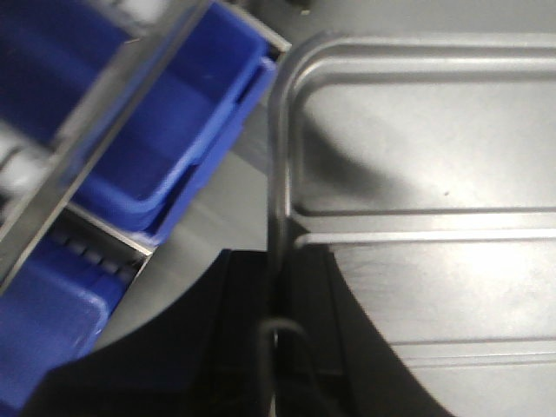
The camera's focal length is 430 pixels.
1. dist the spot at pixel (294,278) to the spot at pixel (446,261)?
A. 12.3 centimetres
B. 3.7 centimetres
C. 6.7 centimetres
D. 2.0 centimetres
C.
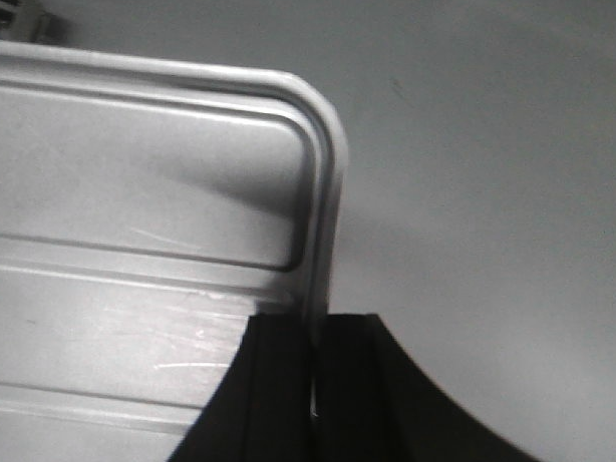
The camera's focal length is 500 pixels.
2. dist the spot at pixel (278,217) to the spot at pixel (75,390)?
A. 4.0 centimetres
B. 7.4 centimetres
B.
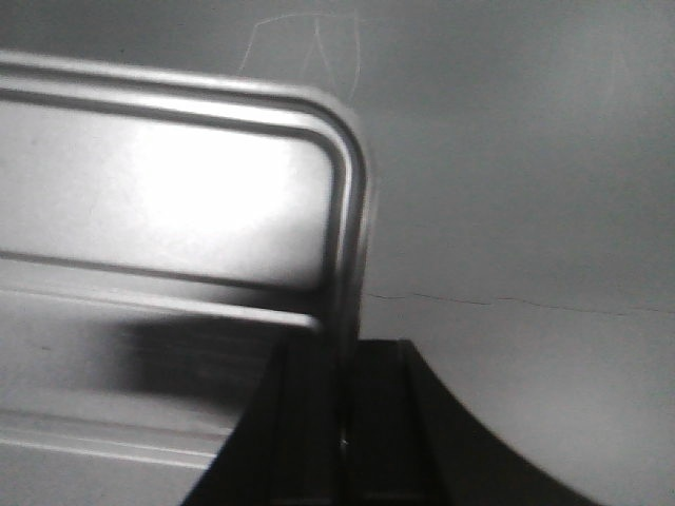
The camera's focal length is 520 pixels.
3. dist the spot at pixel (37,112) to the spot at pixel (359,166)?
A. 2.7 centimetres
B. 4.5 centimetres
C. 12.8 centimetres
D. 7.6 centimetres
D.
